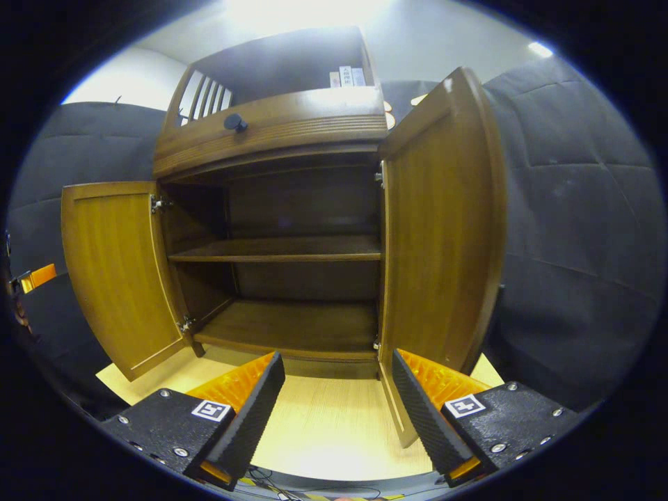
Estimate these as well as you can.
Distance of the spot at pixel [408, 347] from the lens? Tell me briefly.

28.0 centimeters from the camera.

Under 30 centimeters from the camera, the spot at pixel [349, 277]?

no

The spot at pixel [373, 104] is how far from the camera? Tell me briefly.

About 32.7 centimeters from the camera.

Distance of the spot at pixel [431, 280] from the lens? Tell me briefly.

21.9 centimeters, roughly.

How far from the camera would you say the spot at pixel [317, 110] is? Tell me briefly.

Estimated at 34.2 centimeters.

Is the spot at pixel [348, 125] or the spot at pixel [298, 270] the nearer one? Answer in a sentence.

Pretty sure it's the spot at pixel [348, 125].

